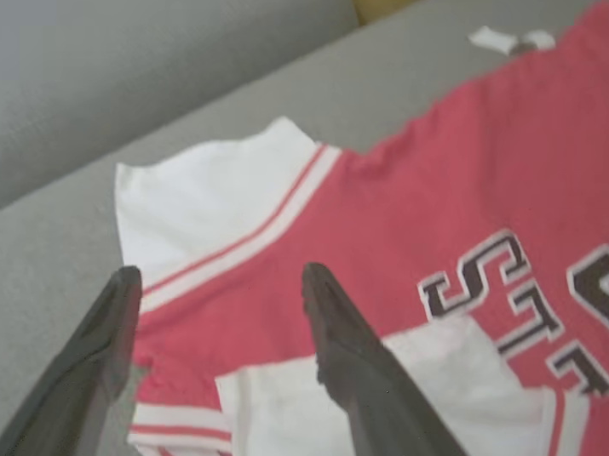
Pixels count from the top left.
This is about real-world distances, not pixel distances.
Going straight from the spot at 208,273 to the spot at 314,455 covers 4 inches.
The spot at 208,273 is at a depth of 8 inches.
The camera sees the spot at 62,14 at a depth of 16 inches.
From the viewpoint of this photo, the spot at 2,243 is 10 inches away.
The distance between the lens and the spot at 127,10 is 17 inches.
The camera sees the spot at 314,455 at a depth of 7 inches.
Measured from the camera, the spot at 337,367 is 3 inches away.
The camera is separated from the spot at 117,427 by 7 inches.
